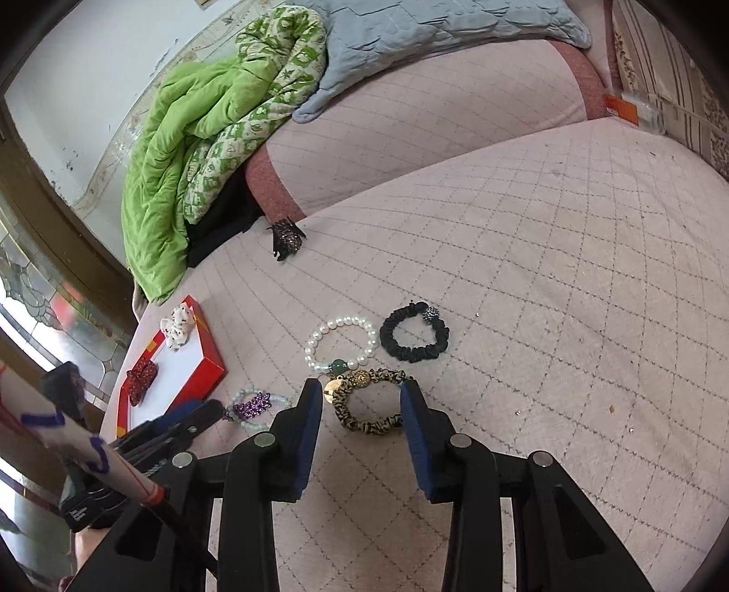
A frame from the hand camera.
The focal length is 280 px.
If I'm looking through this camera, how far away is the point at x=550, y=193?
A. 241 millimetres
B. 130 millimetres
A. 241 millimetres
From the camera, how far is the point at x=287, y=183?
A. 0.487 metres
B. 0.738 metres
A. 0.487 metres
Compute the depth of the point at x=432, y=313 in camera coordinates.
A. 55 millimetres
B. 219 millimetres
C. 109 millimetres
B. 219 millimetres
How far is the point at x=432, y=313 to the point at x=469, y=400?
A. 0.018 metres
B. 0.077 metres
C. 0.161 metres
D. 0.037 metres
B. 0.077 metres
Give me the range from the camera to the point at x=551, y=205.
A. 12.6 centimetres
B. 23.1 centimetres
B. 23.1 centimetres
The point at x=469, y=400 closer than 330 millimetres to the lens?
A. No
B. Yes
B. Yes
